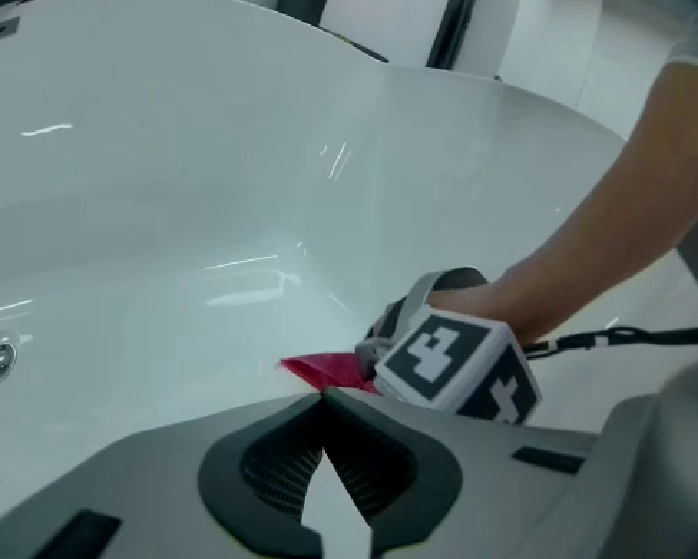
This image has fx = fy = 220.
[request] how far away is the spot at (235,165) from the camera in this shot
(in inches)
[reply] It's 11 in away.
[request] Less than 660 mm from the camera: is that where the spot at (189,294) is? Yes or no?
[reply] Yes
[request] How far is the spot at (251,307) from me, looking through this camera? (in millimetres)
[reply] About 320 mm from the camera.
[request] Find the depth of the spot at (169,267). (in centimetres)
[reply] Looks like 28 cm.
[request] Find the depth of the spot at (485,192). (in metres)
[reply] It's about 0.27 m away.
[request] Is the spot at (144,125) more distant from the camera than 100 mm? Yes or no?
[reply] Yes
